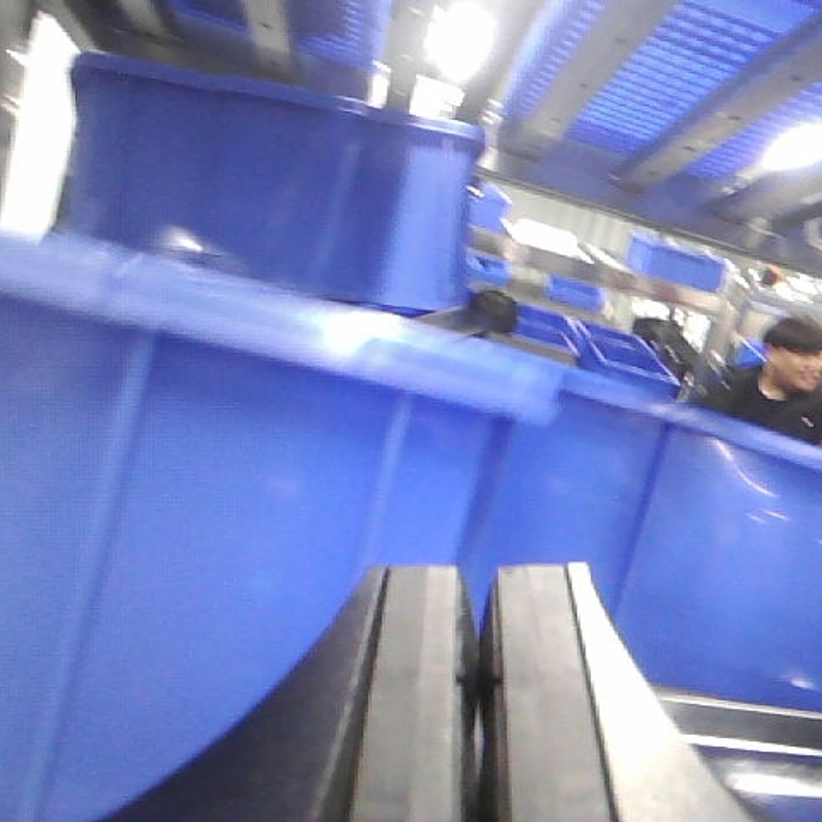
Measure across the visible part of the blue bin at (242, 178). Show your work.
Real span ≈ 36.4 cm
Edges: (75, 144), (464, 224)
Span in the image = √((464 − 75)² + (224 − 144)²) = 397 px
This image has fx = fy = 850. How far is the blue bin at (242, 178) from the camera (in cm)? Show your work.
Distance from the camera = focal length × real span / span in the image = 850 × 36.4 / 397 = 77.9 cm
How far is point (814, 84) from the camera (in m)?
0.707
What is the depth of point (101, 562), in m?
0.251
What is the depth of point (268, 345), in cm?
23.7
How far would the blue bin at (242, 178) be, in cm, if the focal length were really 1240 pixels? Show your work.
Distance from the camera = focal length × real span / span in the image = 1240 × 36.4 / 397 = 113.7 cm
